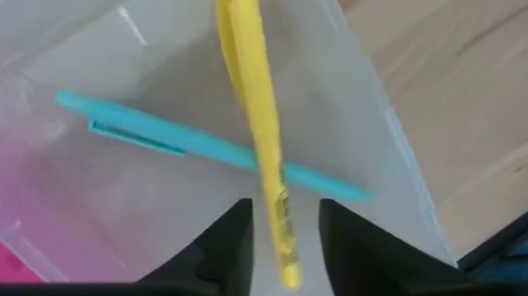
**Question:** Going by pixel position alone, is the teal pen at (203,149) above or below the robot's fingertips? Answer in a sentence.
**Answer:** The teal pen at (203,149) appears above the robot's fingertips in the camera image.

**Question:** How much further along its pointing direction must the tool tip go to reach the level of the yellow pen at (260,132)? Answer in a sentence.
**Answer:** Looking down the gripper's axis, the fingertips are behind the yellow pen at (260,132) by 2 cm.

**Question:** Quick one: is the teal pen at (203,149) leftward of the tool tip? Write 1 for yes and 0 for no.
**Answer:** 1

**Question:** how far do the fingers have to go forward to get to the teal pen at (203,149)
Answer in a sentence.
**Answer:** The axial distance from the jaws to the teal pen at (203,149) is 4 cm.

